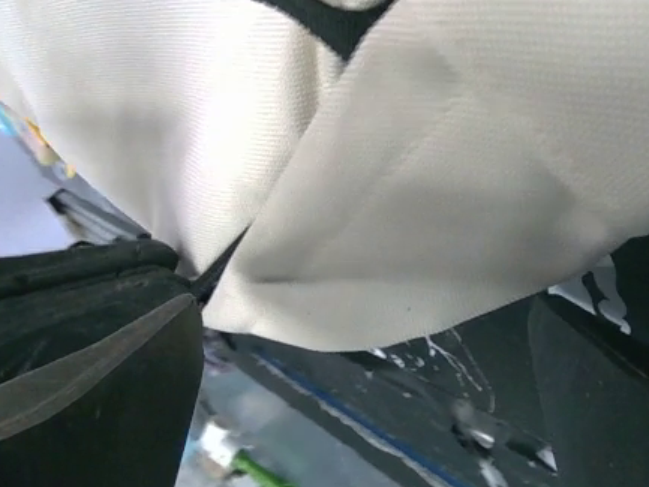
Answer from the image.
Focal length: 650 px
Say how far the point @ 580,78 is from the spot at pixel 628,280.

Best guess: 3.1 inches.

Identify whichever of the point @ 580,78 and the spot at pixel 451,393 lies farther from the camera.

The spot at pixel 451,393 lies farther out.

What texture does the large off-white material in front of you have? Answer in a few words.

fine woven ribs

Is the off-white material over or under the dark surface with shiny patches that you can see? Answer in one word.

over

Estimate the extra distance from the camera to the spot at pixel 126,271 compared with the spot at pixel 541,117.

by 4.1 inches

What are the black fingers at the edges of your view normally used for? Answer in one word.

gripping

